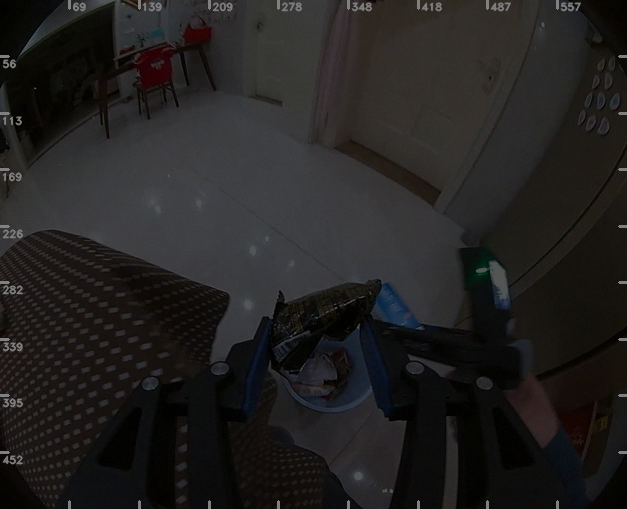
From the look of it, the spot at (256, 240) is 1.01 meters from the camera.
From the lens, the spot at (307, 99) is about 1.28 meters away.
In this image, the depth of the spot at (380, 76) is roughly 1.16 meters.
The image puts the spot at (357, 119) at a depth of 1.49 meters.
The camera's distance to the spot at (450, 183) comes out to 1.17 meters.
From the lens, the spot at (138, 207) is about 1.04 meters away.
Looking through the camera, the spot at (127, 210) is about 1.02 meters away.
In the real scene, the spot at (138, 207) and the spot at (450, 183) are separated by 1.75 meters, point to point.
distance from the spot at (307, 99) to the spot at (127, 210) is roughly 1.27 meters
